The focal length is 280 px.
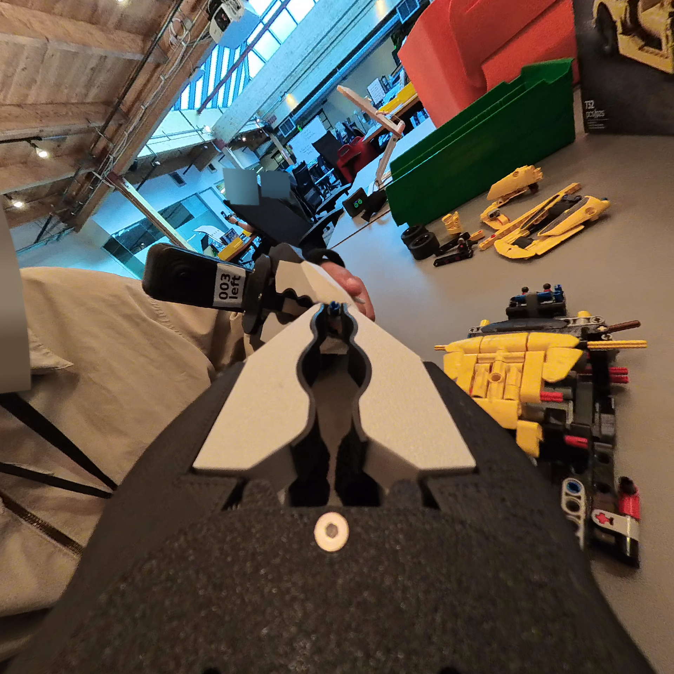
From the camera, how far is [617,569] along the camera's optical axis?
0.13 m

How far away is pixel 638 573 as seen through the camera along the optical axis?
0.413ft

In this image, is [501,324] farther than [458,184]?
No

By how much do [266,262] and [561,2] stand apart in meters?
0.72

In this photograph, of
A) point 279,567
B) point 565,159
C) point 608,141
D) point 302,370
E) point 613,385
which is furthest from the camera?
point 565,159

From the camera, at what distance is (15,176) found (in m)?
3.69

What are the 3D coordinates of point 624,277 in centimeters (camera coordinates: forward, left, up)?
(22.9, -23.2, 4.8)

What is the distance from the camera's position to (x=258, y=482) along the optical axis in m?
0.06

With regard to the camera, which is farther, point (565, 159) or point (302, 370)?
point (565, 159)

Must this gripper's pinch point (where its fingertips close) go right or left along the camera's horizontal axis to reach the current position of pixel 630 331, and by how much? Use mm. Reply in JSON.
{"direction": "right", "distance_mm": 206}

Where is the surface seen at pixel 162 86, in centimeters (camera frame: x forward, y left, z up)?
(400.6, 247.9, 355.3)

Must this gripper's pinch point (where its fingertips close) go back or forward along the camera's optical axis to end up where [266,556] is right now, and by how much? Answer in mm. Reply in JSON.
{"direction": "back", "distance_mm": 106}

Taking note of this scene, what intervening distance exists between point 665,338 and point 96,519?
0.53m

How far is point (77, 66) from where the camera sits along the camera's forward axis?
10.931ft

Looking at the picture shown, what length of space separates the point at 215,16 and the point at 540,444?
17.429 ft

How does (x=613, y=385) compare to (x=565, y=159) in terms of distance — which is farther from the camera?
(x=565, y=159)

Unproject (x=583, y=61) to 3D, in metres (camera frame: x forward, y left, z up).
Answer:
(0.365, -0.318, 0.355)

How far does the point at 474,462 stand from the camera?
6.5 cm

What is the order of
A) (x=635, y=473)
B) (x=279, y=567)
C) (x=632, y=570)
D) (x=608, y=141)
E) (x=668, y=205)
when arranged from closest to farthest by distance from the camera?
(x=279, y=567), (x=632, y=570), (x=635, y=473), (x=668, y=205), (x=608, y=141)

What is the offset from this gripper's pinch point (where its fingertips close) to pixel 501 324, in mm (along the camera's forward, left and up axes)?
(58, -123, -6)

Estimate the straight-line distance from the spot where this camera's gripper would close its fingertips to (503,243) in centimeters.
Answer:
29.6

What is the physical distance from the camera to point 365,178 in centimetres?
138.7

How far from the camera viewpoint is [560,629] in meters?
0.04

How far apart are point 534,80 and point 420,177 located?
0.27m

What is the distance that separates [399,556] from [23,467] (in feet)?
1.32

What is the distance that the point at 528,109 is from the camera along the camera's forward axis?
1.321ft

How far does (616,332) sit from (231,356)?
0.48m
